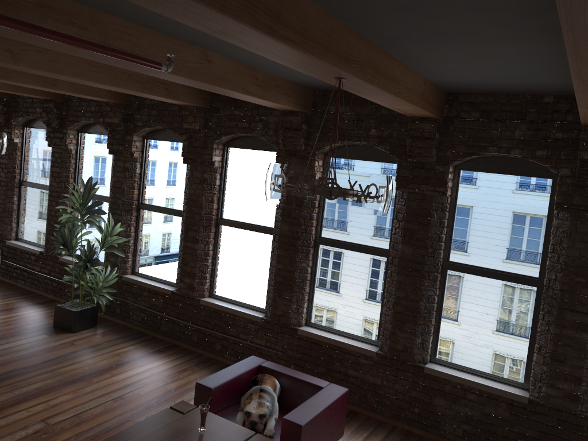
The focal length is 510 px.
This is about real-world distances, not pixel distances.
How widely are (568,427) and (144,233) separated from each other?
18.3 feet

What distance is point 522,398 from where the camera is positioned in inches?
182

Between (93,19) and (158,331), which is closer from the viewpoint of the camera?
(93,19)

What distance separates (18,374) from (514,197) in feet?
17.8

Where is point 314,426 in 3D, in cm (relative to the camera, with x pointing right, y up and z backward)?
(16, -183, -404)

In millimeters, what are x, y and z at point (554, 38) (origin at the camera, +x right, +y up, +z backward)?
(1422, 862, -2771)

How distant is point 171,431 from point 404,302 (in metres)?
2.58

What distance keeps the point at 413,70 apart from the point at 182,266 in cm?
409

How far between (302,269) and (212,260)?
142cm

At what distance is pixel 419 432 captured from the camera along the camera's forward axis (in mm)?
5083

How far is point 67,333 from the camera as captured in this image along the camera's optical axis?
6712mm

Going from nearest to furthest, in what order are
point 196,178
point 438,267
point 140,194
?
point 438,267, point 196,178, point 140,194

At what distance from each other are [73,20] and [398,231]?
3.53 metres

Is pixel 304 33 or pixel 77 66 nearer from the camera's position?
pixel 304 33

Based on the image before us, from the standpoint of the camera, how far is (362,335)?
18.4 ft

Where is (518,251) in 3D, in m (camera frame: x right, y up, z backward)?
(2.12, -0.51, -4.81)

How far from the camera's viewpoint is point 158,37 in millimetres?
3642

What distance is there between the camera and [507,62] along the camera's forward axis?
3.44 meters

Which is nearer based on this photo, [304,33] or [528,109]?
[304,33]

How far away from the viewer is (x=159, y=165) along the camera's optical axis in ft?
23.6

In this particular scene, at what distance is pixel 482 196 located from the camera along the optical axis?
4967 mm

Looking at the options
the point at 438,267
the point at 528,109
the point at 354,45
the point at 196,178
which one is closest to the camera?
the point at 354,45

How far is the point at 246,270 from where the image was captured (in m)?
6.39
